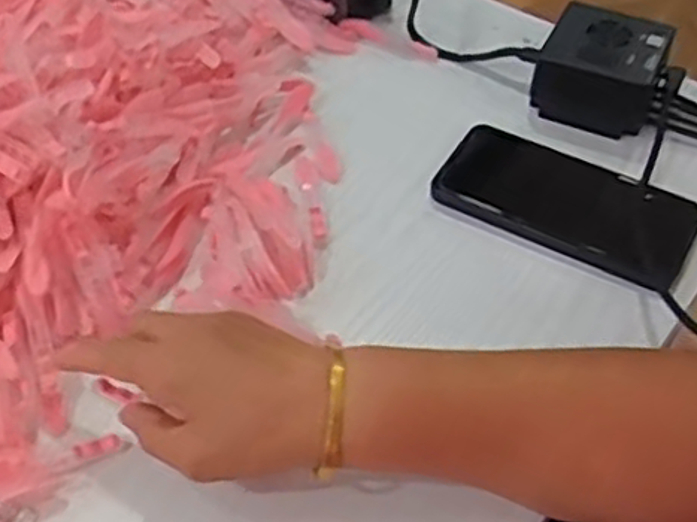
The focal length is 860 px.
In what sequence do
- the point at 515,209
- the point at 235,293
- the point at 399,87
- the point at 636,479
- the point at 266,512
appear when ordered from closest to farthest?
the point at 636,479 → the point at 266,512 → the point at 235,293 → the point at 515,209 → the point at 399,87

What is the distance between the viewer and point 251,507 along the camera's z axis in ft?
1.390

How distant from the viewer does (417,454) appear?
0.389 meters

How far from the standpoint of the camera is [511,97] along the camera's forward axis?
24.76 inches

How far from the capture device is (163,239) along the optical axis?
20.60 inches

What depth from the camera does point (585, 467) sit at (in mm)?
382

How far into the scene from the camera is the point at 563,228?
53.4cm

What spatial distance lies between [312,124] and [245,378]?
0.268m

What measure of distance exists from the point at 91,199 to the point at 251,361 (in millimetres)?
163

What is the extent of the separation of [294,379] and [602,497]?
149 millimetres

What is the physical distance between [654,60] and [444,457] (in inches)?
13.30

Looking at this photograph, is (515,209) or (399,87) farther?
(399,87)

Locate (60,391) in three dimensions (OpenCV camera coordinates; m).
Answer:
(-0.154, 0.070, 0.455)

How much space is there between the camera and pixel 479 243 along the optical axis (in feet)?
1.774

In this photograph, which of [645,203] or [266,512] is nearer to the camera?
[266,512]

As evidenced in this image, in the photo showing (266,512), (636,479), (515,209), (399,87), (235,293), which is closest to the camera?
(636,479)

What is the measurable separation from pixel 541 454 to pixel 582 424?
0.076 feet

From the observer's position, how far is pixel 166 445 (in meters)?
0.393

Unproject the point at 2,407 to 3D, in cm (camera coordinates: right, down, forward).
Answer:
(-17.7, 7.5, 43.6)

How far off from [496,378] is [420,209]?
0.184 m

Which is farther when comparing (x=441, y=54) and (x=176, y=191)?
(x=441, y=54)

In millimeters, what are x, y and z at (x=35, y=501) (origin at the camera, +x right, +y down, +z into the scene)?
(-156, 120, 424)

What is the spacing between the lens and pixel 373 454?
38.5cm
